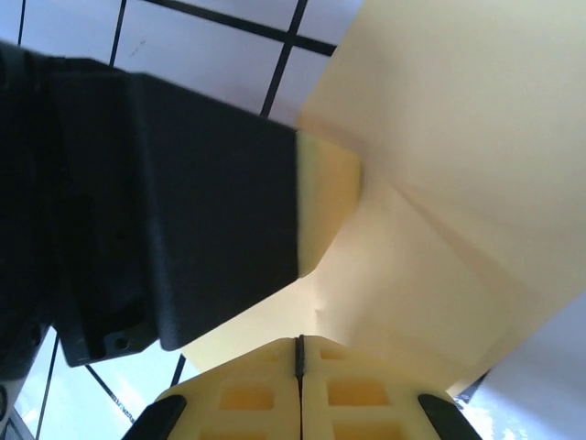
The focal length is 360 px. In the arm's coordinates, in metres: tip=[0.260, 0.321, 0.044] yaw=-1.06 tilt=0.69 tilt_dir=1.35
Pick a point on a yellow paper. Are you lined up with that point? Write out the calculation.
Yellow paper: pixel (456, 96)
Spot straight below the gripper: (351, 323)
Gap right in the picture ≈ 0.034 m
Gap up in the picture ≈ 0.068 m
Picture right, in the arm's axes = (cos(yaw), sin(yaw)) = (cos(-1.06), sin(-1.06)) = (0.489, -0.872)
Picture up, in the arm's axes = (-sin(yaw), cos(yaw)) = (0.872, 0.489)
Move = gap right × picture right + gap up × picture up = 0.034 × (0.489, -0.872) + 0.068 × (0.872, 0.489) = (0.076, 0.004) m
New position = tip + move = (0.260, 0.321) + (0.076, 0.004) = (0.336, 0.325) m
Distance to move = √(0.076² + 0.004²) = 0.076 m
Lined up (within 0.02 m)? 0.076 ≥ 0.02, so no
